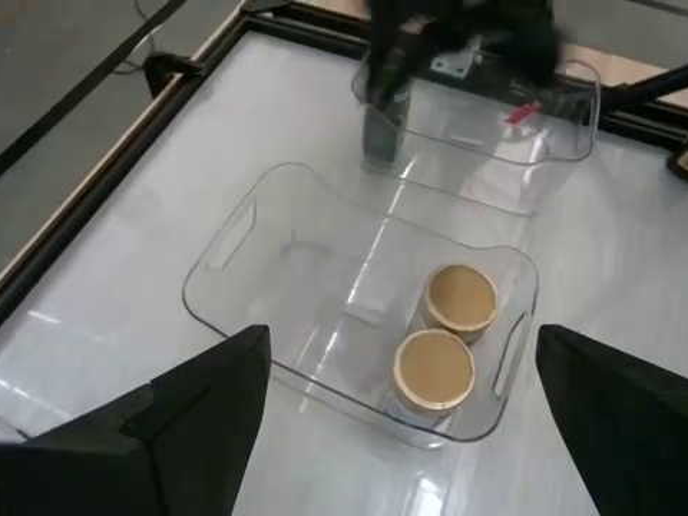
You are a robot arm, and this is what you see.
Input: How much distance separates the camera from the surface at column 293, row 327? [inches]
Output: 18.1
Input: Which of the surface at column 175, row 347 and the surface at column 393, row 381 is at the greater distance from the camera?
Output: surface at column 175, row 347
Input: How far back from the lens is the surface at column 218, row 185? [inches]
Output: 21.7
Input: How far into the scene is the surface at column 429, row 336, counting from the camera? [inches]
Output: 13.2
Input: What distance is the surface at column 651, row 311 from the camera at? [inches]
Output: 18.7
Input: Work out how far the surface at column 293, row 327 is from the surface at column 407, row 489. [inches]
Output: 7.1
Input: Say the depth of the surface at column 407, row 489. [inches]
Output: 15.2
